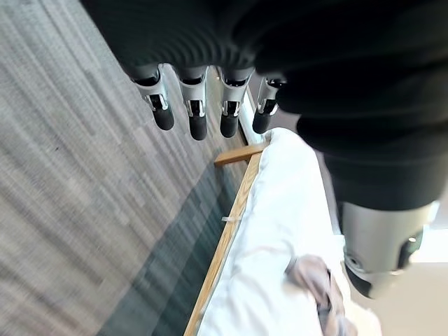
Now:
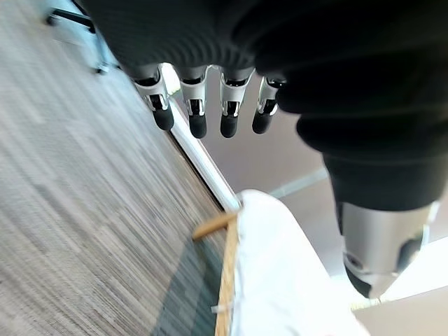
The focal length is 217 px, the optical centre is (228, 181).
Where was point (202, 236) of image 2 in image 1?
[223, 164]
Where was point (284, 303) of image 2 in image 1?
[287, 225]
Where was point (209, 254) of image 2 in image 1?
[226, 181]
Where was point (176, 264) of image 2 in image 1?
[197, 180]
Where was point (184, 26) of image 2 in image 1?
on the gripper
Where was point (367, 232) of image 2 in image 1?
on the gripper
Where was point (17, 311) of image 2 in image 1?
[72, 174]
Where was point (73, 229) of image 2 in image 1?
[115, 122]
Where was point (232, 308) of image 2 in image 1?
[240, 220]
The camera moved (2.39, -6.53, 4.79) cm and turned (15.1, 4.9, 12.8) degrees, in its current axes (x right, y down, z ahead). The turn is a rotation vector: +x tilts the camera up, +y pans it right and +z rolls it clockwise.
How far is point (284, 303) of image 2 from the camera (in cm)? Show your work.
Same point in image 1: (287, 225)
Lens distortion: small
Corrected for the turn = (287, 225) rotated by (-15.1, -4.9, -12.8) degrees = (287, 274)
Parallax in y = 274 − 303 = -29 px
Pixels from centre = 274 − 181 = 93 px
Depth = (focal length × move down − pixels from centre × move ahead) / parallax = (217 × (-6.53) − 93 × 4.79) / (-29) = (-1417.01 − 445.47) / (-29) = -1862.48 / (-29) = 64.2 cm
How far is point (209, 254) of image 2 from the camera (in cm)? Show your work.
Same point in image 1: (226, 181)
Lens distortion: small
Corrected for the turn = (226, 181) rotated by (-15.1, -4.9, -12.8) degrees = (214, 242)
Parallax in y = 242 − 254 = -12 px
Pixels from centre = 242 − 181 = 61 px
Depth = (focal length × move down − pixels from centre × move ahead) / parallax = (217 × (-6.53) − 61 × 4.79) / (-12) = (-1417.01 − 292.19) / (-12) = -1709.2 / (-12) = 142.4 cm
